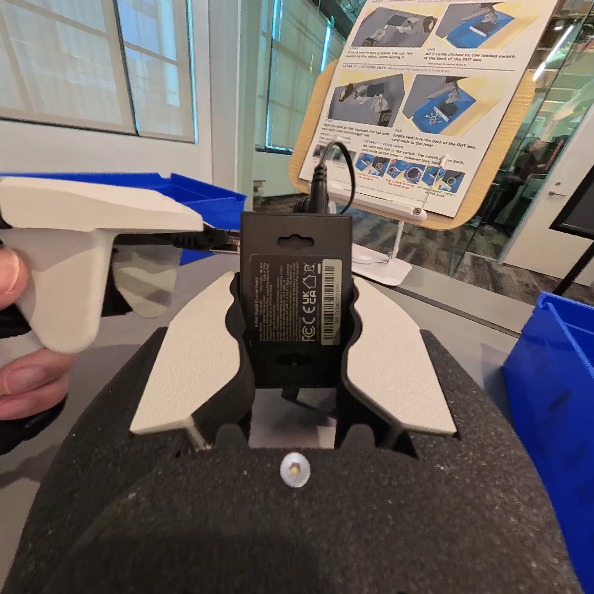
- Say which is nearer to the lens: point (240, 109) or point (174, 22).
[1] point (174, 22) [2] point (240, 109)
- 1
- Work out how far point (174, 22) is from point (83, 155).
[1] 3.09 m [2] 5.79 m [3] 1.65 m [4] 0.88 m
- 3
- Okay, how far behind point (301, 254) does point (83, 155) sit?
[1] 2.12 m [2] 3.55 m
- 1
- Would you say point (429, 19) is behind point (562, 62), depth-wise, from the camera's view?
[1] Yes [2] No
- 2
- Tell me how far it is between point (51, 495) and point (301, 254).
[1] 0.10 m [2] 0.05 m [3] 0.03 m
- 1
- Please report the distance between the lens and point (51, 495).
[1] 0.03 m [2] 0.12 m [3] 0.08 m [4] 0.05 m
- 4
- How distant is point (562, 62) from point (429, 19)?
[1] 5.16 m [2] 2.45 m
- 1
